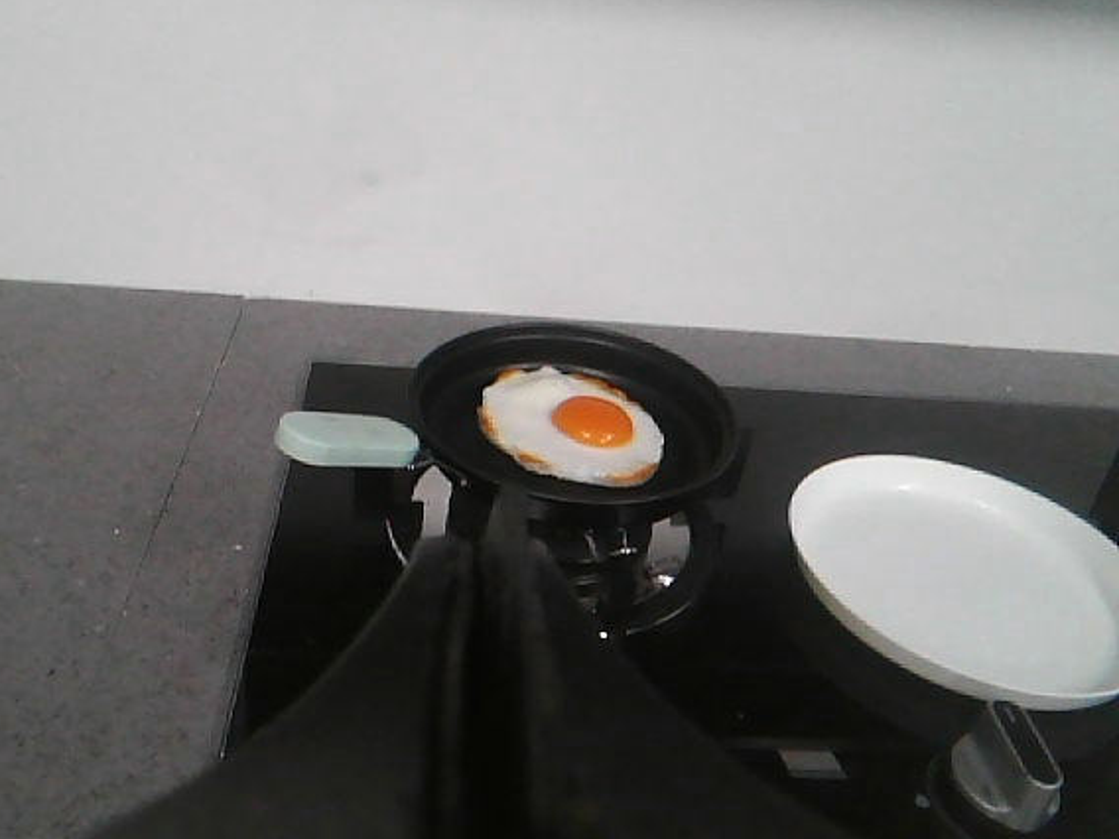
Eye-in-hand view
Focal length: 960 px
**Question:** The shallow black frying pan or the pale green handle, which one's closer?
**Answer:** Of the pale green handle and the shallow black frying pan, the shallower in depth is the pale green handle.

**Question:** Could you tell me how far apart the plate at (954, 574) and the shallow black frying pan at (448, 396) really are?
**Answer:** The 3D distance between the plate and the shallow black frying pan comes to 28.7 centimetres.

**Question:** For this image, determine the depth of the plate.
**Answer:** The camera sees the plate at a depth of 52.1 centimetres.

